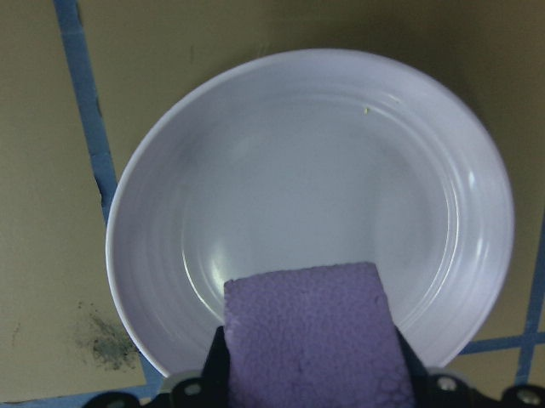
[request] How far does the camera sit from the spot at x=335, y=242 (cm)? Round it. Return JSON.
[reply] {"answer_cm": 22}
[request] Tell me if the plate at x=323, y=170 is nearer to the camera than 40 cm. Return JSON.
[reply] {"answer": true}
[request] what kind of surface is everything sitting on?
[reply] it's a flat tan or brown surface with strips of tape stuck on it.
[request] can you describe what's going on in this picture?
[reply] a round, pale plate or shallow dish sits on a tan surface marked with blue tape. at the bottom edge, a fuzzy purple block-like thing is in front of the dish, with dark gripper parts on either side of it. there's also a dark smudge on the surface to the left.
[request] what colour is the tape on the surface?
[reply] blue
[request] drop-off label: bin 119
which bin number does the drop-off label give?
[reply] bin 119
